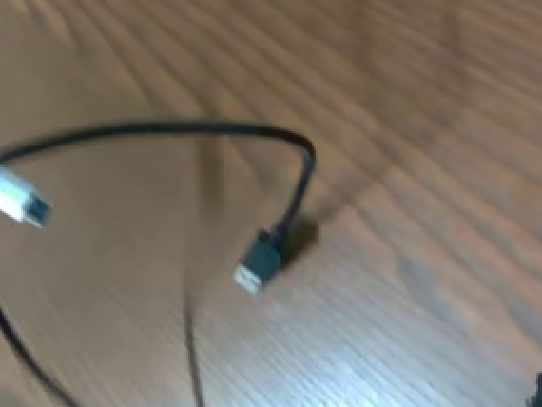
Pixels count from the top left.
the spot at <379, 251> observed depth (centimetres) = 26
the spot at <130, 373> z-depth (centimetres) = 32
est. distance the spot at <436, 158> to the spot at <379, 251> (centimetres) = 4
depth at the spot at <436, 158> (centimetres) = 25
